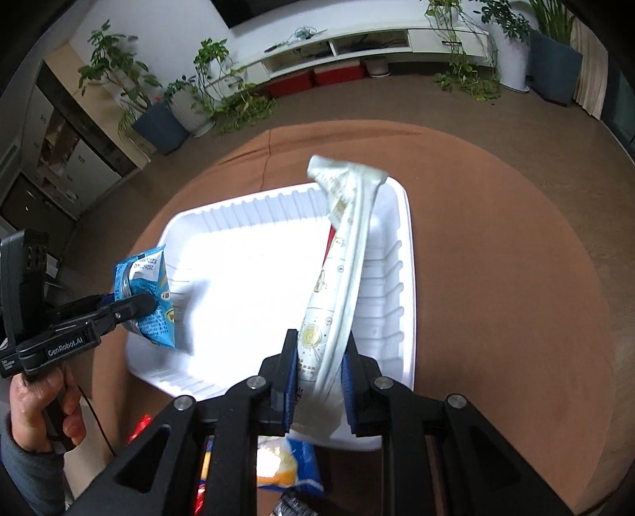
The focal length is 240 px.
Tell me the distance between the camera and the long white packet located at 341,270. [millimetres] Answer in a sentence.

The camera is separated from the long white packet located at 341,270 by 107 millimeters.

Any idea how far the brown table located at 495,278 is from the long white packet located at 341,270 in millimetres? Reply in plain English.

Straight-line distance, the brown table located at 495,278 to the long white packet located at 341,270: 127 millimeters.

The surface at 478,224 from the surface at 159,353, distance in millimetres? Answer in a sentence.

The direct distance between the surface at 478,224 and the surface at 159,353 works out to 328 millimeters.

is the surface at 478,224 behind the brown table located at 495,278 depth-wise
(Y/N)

Y

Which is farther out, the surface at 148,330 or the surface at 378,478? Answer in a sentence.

When the surface at 148,330 and the surface at 378,478 are compared by camera distance, the farther is the surface at 148,330.

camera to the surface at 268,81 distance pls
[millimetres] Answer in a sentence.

Seen from the camera, the surface at 268,81 lies at a depth of 1289 millimeters.

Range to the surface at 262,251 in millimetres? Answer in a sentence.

From the lens, the surface at 262,251 is about 225 millimeters away.

